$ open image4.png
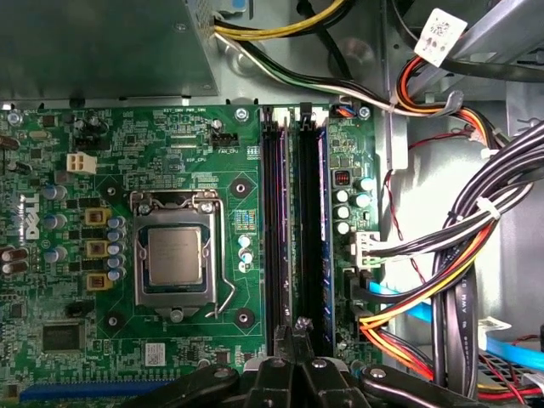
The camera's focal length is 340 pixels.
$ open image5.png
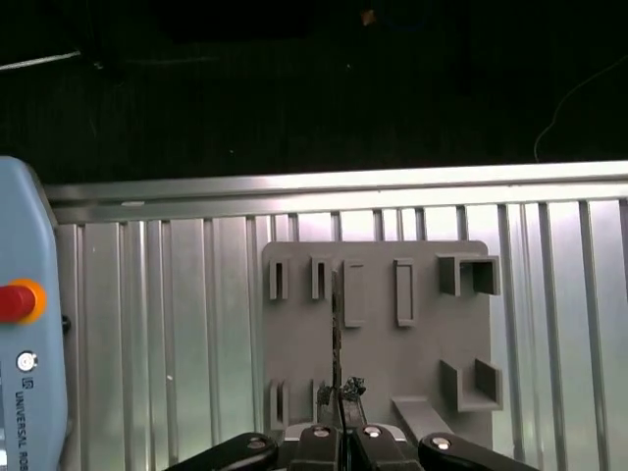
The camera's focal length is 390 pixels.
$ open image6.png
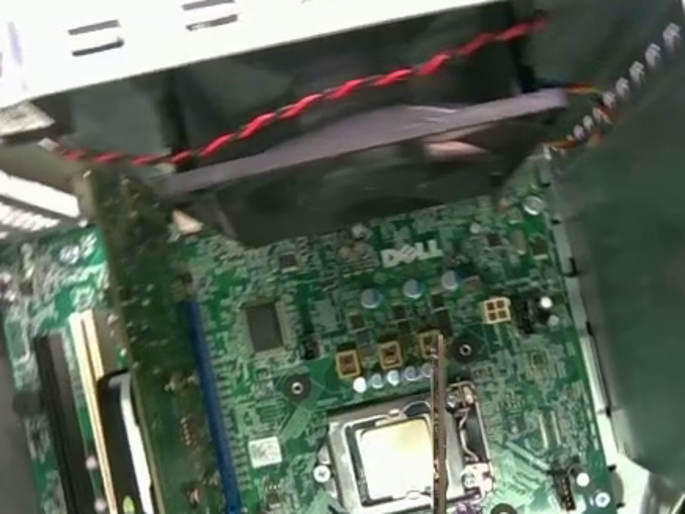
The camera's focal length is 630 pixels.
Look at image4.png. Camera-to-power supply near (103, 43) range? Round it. The camera is 6 in from the power supply near (103, 43).
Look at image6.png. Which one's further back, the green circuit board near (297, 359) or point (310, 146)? The green circuit board near (297, 359), by depth.
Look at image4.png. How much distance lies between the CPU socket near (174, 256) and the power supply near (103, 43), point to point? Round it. Around 4 in.
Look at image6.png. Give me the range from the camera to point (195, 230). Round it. I'd say 11 in.
